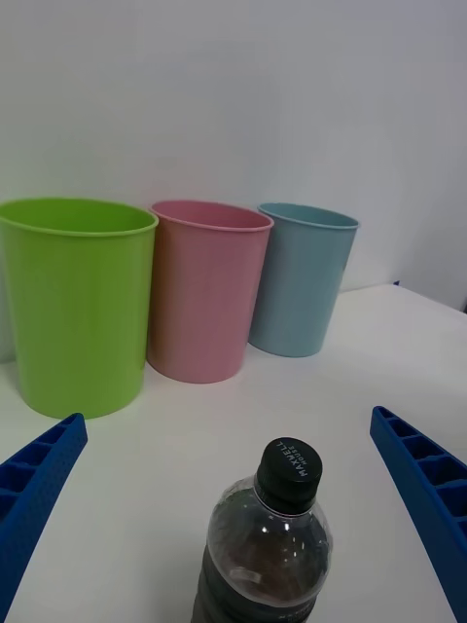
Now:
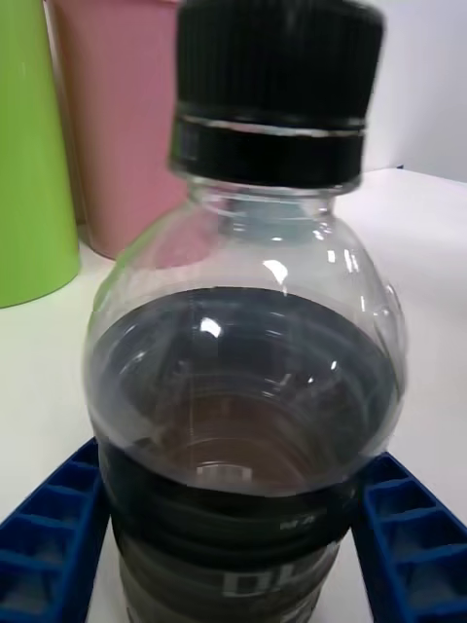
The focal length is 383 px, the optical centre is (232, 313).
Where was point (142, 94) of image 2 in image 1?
[209, 280]
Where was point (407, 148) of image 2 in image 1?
[402, 267]
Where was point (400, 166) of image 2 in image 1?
[396, 282]
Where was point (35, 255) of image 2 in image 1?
[122, 384]
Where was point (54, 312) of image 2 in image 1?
[131, 427]
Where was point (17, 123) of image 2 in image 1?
[130, 307]
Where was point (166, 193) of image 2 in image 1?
[215, 338]
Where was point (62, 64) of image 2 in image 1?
[156, 253]
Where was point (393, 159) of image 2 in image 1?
[390, 276]
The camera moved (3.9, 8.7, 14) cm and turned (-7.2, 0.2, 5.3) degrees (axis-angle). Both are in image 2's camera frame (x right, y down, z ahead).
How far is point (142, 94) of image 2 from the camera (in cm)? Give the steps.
In image 1: (209, 280)
Lens distortion: small
With the camera's turn undone = (209, 280) rotated by (7.2, -0.2, -5.3) degrees = (202, 233)
Disparity in y = 233 - 94 = 139 px
Pixels from centre = 233 - 313 = -80 px
Depth = (focal length · move down - pixels from centre · move ahead) / disparity = (383 · 8.7 - (-80) · 14) / 139 = (3332.1 - (-1120)) / 139 = 4452.1 / 139 = 32.0 cm
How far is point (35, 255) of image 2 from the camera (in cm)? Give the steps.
In image 1: (122, 384)
Lens distortion: small
With the camera's turn undone = (122, 384) rotated by (7.2, -0.2, -5.3) degrees = (127, 345)
Disparity in x = 127 - 35 = 92 px
Pixels from centre = 127 - 232 = -105 px
Depth = (focal length · move right - pixels from centre · move ahead) / disparity = (383 · 3.9 - (-105) · 14) / 92 = (1493.7 - (-1470)) / 92 = 2963.7 / 92 = 32.2 cm
